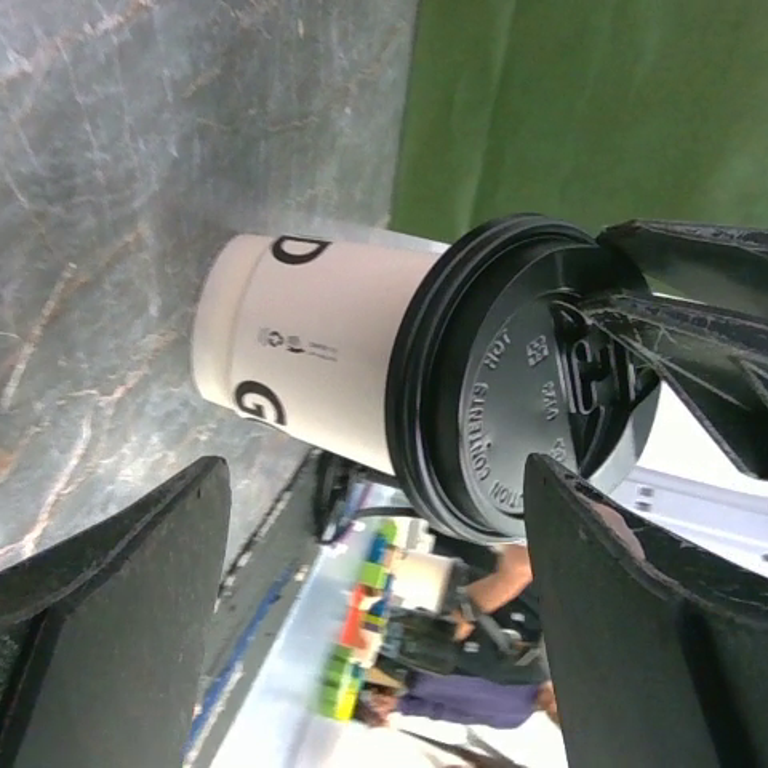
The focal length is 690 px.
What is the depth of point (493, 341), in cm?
16.2
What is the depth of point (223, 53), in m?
0.193
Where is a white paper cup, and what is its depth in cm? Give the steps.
Pixel: (308, 296)
Opposite edges: (286, 432), (326, 241)
Span in the image = √((326 − 286)² + (432 − 241)²) = 195 px
Real span ≈ 6.1 cm
Distance from the camera = focal length × real span / span in the image = 690 × 6.1 / 195 = 21.6 cm
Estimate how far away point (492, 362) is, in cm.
16.4
